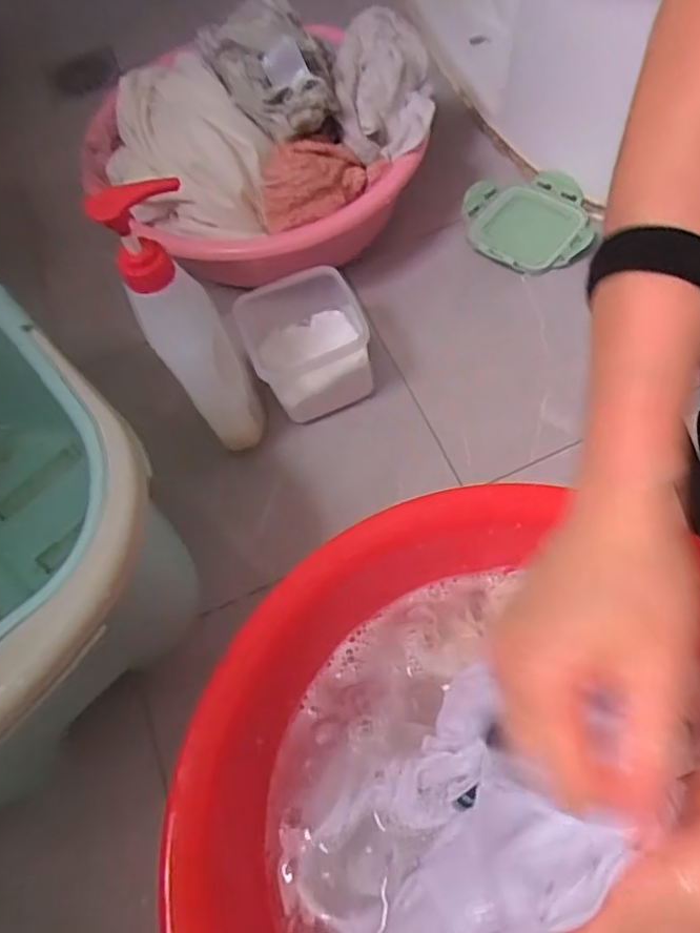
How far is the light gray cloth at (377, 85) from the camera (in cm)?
64.2
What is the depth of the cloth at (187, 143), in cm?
61.1
